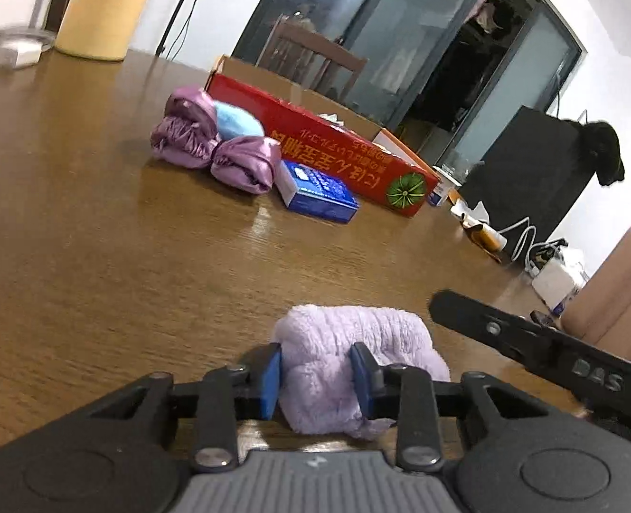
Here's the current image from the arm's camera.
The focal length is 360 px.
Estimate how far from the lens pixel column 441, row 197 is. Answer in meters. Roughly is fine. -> 0.66 meters
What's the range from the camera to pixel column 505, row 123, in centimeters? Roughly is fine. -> 243 centimeters
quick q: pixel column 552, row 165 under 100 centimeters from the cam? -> Yes
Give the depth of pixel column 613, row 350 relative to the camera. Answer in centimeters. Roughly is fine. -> 37 centimeters
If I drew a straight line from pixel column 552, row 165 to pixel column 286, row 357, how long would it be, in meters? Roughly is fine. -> 0.73 meters
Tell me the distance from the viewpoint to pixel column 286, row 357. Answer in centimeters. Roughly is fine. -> 14 centimeters
